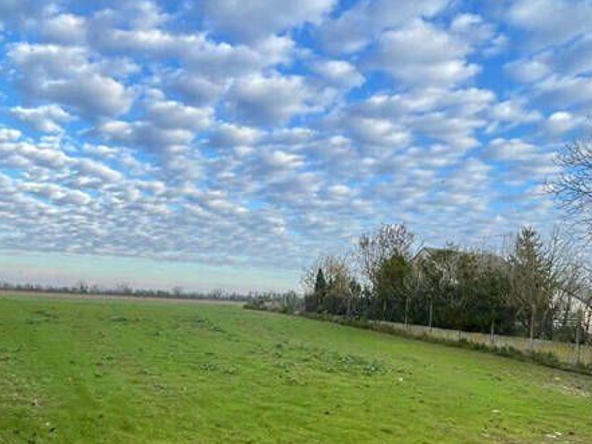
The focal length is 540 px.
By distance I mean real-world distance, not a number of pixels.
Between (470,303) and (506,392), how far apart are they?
1497 cm

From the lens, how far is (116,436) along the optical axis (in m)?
6.14

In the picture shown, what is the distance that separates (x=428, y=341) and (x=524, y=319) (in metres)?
4.30

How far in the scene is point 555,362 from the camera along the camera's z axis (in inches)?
834

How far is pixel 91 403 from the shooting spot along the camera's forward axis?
7695 mm

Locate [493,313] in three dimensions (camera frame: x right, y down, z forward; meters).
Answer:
(9.18, 4.69, 26.41)

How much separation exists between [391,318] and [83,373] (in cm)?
2456

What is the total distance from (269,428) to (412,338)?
22.0 meters

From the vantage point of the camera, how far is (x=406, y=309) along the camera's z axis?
1231 inches

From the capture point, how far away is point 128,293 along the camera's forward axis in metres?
66.4

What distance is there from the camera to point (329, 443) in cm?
678

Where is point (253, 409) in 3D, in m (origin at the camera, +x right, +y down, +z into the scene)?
(-0.72, 3.12, 8.36)

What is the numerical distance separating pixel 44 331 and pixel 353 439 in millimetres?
13140

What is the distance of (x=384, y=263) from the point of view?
34.0 meters

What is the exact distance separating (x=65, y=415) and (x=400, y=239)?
3078 centimetres

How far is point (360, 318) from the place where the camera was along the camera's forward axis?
34391 mm

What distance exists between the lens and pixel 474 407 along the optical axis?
10399 millimetres

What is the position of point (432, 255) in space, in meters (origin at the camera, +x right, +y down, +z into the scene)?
(7.37, 2.33, 31.25)
